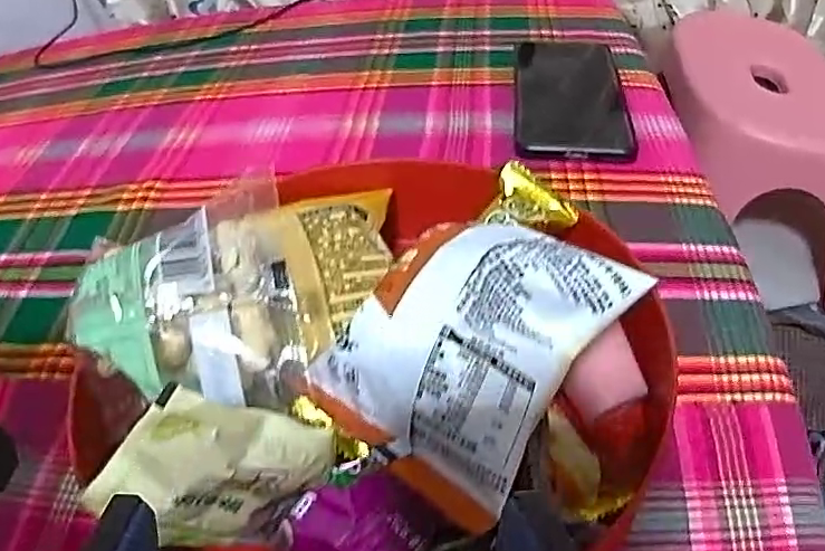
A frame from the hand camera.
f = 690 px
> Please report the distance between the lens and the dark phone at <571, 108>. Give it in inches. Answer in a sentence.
In this image, the depth of the dark phone at <571, 108> is roughly 16.0 inches.
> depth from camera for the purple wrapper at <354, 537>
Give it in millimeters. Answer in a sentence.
Measured from the camera, the purple wrapper at <354, 537> is 187 millimeters away.
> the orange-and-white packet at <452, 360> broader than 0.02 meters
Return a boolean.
True
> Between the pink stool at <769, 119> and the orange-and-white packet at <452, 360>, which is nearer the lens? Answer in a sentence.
Weighing the orange-and-white packet at <452, 360> against the pink stool at <769, 119> for camera distance, the nearer is the orange-and-white packet.
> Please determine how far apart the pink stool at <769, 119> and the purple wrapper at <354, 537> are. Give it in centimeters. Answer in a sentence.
The distance from the pink stool at <769, 119> to the purple wrapper at <354, 537> is 52.8 centimeters.
